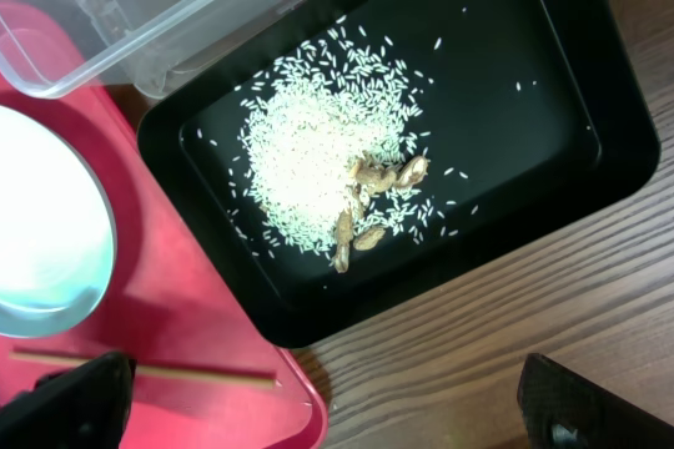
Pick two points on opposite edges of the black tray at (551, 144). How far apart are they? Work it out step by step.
Physical span ≈ 27.4 cm
Edges: (190, 228), (615, 29)
Span in the image = √((615 - 190)² + (228 - 29)²) = 469 px
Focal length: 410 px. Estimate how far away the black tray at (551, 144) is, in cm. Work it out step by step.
Distance = focal length · physical span / span in the image = 410 · 27.4 / 469 = 24.0 cm
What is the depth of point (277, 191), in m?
0.29
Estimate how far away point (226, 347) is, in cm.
33.7
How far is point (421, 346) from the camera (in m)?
0.32
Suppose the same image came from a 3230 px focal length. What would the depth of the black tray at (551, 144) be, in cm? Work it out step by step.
Distance = focal length · physical span / span in the image = 3230 · 27.4 / 469 = 188.7 cm
